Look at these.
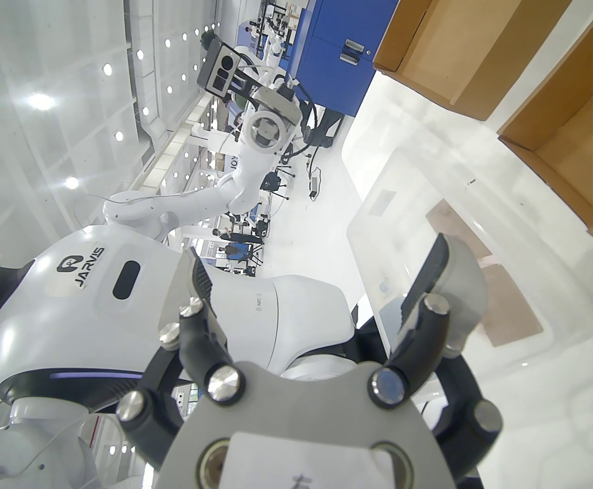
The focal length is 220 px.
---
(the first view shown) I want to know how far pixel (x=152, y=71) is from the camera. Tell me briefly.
426.4 cm, roughly.
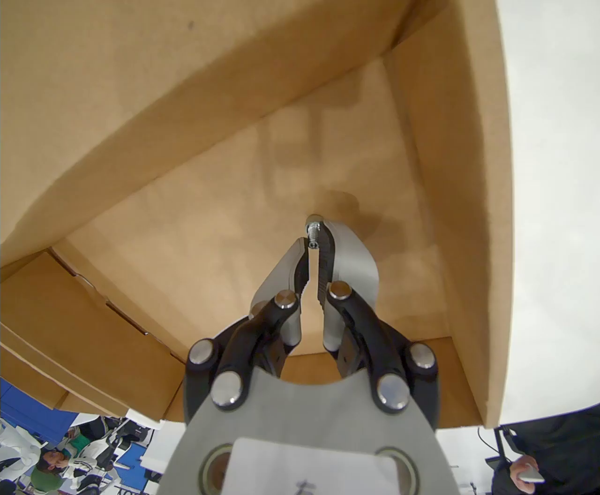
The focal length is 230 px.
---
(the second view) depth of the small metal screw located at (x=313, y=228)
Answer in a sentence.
Its depth is about 13.0 cm.
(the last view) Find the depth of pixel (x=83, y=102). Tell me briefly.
About 5.5 cm from the camera.
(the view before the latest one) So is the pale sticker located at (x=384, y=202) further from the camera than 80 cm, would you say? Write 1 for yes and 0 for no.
0
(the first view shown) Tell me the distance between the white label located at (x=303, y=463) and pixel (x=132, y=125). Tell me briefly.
615.8 cm
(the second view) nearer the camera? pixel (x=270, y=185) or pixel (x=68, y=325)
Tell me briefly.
Pixel (x=270, y=185).
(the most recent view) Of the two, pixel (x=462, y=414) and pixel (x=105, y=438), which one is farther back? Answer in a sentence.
That's pixel (x=105, y=438).
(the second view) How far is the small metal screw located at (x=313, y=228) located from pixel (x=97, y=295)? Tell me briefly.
Estimated: 24.1 cm.
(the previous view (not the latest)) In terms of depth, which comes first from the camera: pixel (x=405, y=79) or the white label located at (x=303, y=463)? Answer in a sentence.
The white label located at (x=303, y=463) is closer to the camera.
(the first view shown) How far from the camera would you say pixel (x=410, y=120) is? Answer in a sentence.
It's 45.0 cm away.
